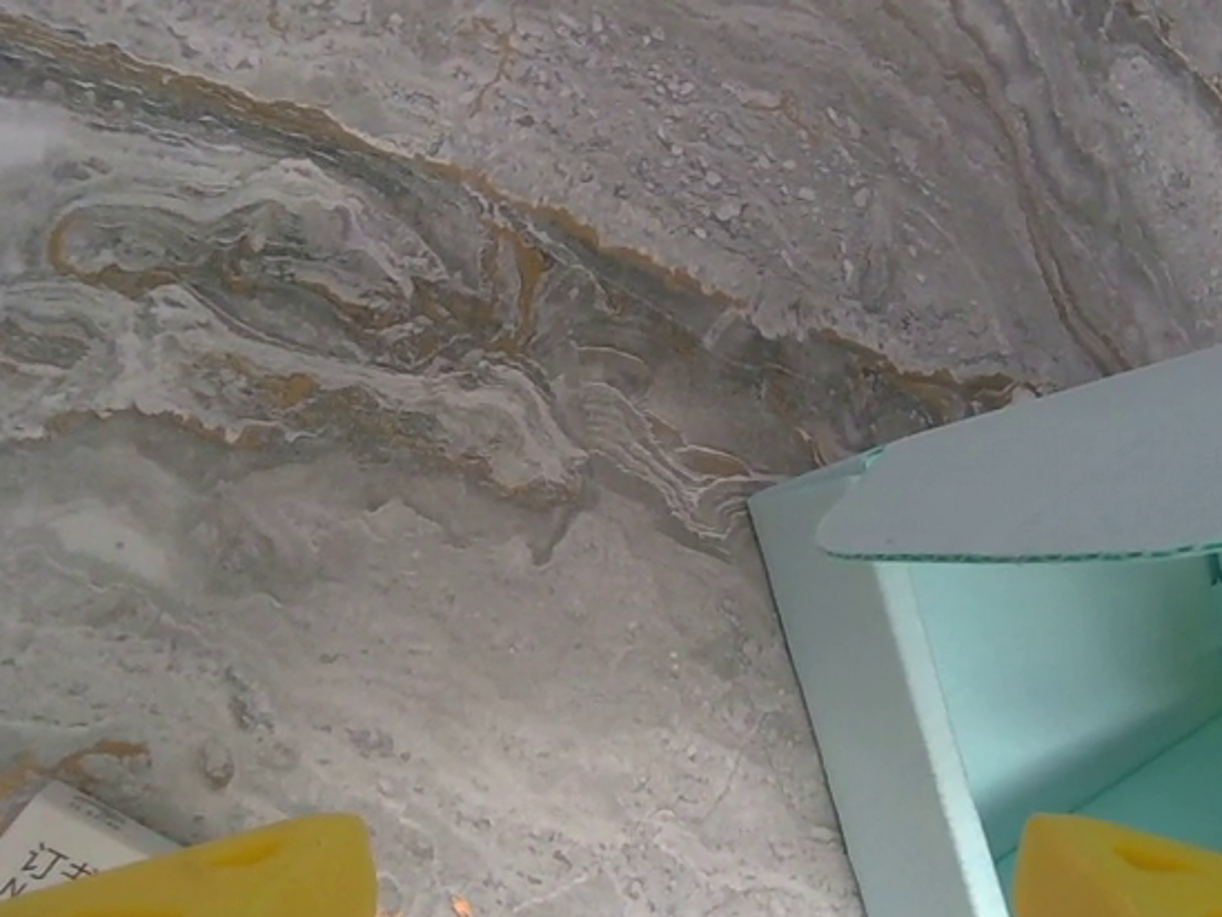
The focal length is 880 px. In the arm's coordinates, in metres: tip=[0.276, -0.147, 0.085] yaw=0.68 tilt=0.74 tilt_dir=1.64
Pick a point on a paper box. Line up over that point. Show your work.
Paper box: at (1049, 599)
Going straight down, the gripper lands at: (506, 780)
Error right in the picture ≈ 0.139 m
Error up in the picture ≈ 0.035 m
Picture right, in the arm's axes = (cos(yaw), sin(yaw)) = (cos(0.68), sin(0.68)) = (0.778, 0.629)
Picture up, in the arm's axes = (-sin(yaw), cos(yaw)) = (-0.629, 0.778)
Move = error right × picture right + error up × picture up = 0.139 × (0.778, 0.629) + 0.035 × (-0.629, 0.778) = (0.086, 0.115) m
New position = tip + move = (0.276, -0.147) + (0.086, 0.115) = (0.362, -0.032) m
Length of the move = √(0.086² + 0.115²) = 0.144 m
Lined up to begin with (within 0.02 m)? 0.144 ≥ 0.02, so no
